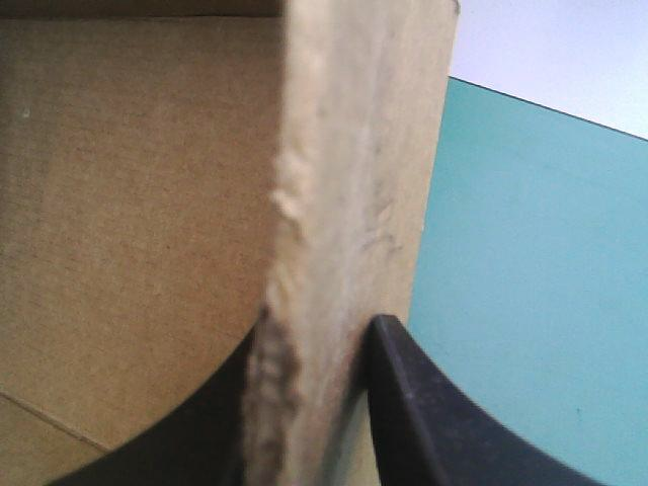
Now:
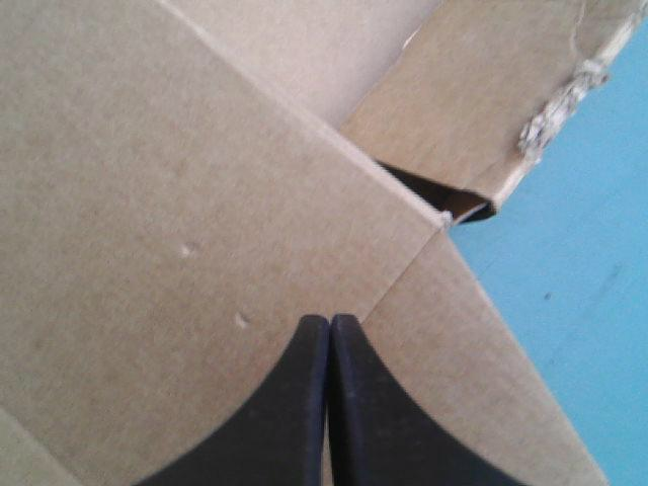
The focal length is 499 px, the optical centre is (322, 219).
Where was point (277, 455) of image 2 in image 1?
on the gripper
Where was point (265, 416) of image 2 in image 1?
on the gripper
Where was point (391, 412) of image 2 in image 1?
on the gripper
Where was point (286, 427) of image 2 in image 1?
on the gripper
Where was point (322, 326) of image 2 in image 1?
on the gripper
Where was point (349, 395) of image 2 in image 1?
on the gripper
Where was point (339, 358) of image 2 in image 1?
on the gripper
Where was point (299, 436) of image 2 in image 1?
on the gripper
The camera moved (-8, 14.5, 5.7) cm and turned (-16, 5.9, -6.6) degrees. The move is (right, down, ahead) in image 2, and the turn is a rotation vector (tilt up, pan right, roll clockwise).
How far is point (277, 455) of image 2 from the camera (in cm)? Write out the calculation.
Match in image 1: it moves with the camera, so can't triangulate
Depth by eye ~ 6.5 cm
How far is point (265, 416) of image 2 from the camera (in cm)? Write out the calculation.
Match in image 1: it moves with the camera, so can't triangulate
Depth by eye ~ 7.6 cm
